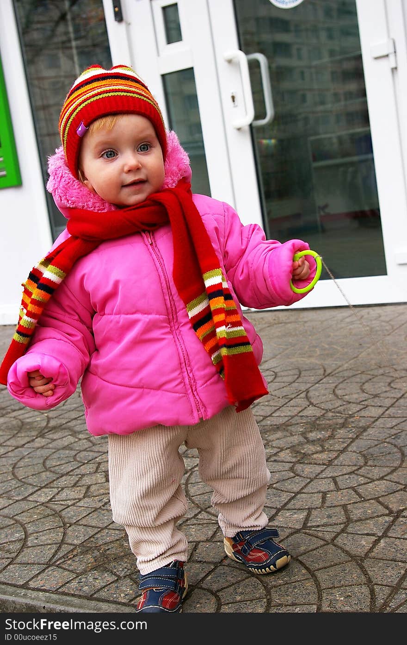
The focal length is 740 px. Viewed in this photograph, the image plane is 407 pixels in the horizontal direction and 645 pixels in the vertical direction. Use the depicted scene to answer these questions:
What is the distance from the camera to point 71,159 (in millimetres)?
2039

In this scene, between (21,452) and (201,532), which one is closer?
(201,532)

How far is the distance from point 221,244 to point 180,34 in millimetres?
3511

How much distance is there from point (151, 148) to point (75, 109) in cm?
23

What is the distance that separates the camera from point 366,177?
4809mm

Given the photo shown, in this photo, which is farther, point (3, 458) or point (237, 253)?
point (3, 458)

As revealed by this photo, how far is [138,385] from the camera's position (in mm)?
1971

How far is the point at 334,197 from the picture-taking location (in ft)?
16.3

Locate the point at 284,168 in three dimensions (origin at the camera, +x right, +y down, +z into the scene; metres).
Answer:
(0.55, -1.05, 5.07)

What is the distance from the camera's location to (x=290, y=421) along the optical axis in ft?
10.6

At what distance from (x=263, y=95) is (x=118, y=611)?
3782 mm

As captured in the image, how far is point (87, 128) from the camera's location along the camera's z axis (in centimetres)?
197

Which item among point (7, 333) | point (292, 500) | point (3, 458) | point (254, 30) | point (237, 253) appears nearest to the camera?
point (237, 253)

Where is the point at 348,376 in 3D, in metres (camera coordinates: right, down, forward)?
(0.71, 0.27, 3.64)

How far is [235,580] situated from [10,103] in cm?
480

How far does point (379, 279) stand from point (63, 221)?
266 centimetres

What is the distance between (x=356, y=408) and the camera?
323 centimetres

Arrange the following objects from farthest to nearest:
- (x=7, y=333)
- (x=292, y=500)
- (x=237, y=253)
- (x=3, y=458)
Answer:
(x=7, y=333), (x=3, y=458), (x=292, y=500), (x=237, y=253)

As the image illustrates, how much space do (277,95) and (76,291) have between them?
3377mm

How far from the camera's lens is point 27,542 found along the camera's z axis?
2521 millimetres

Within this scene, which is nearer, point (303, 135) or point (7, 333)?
point (303, 135)

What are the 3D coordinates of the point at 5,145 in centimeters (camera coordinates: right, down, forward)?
(-157, -141, 590)
